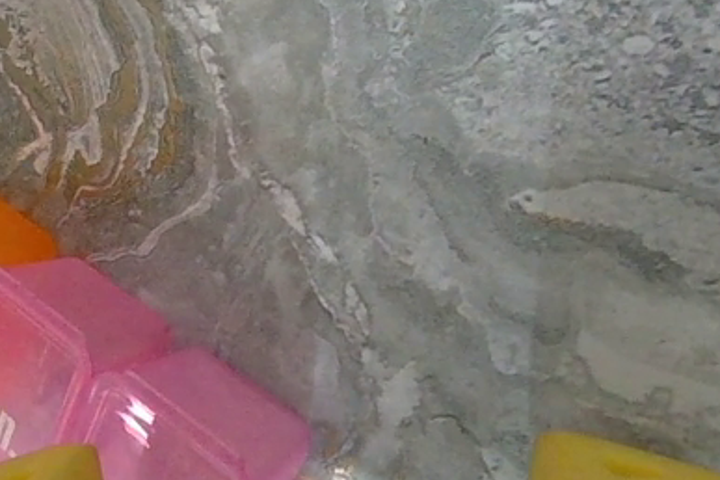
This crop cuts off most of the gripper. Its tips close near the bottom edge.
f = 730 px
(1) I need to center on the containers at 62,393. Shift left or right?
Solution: left
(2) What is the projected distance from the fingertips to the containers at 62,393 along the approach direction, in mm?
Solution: 13 mm
